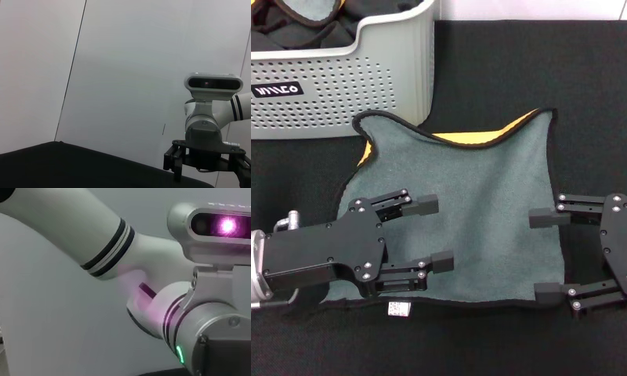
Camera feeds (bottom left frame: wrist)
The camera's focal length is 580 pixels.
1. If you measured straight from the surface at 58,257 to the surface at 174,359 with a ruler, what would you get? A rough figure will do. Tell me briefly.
~207 mm
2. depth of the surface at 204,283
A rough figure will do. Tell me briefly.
436 mm from the camera.
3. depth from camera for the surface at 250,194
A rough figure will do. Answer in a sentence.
I'd say 734 mm.
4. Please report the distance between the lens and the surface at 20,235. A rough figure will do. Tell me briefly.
Maybe 775 mm.
